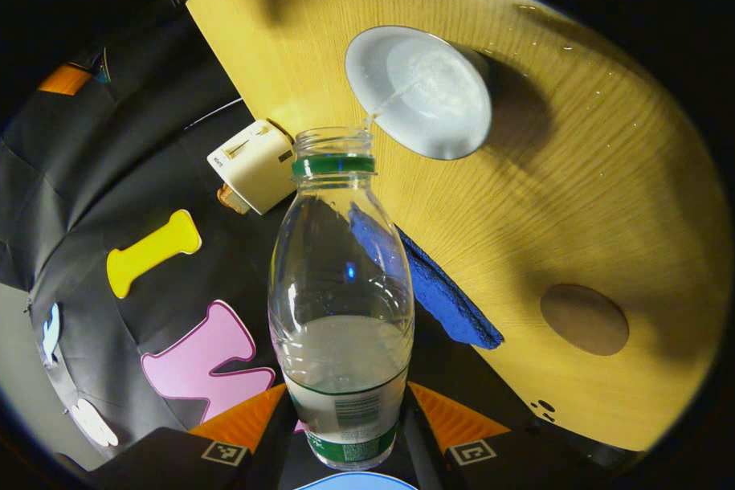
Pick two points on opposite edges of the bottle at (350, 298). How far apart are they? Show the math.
Physical span ≈ 5.5 cm
Endpoints: (268, 298), (414, 298)
Span in pixels = 414 - 268 = 146 px
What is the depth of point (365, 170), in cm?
8.8
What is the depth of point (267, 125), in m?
0.437
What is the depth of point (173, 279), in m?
0.486
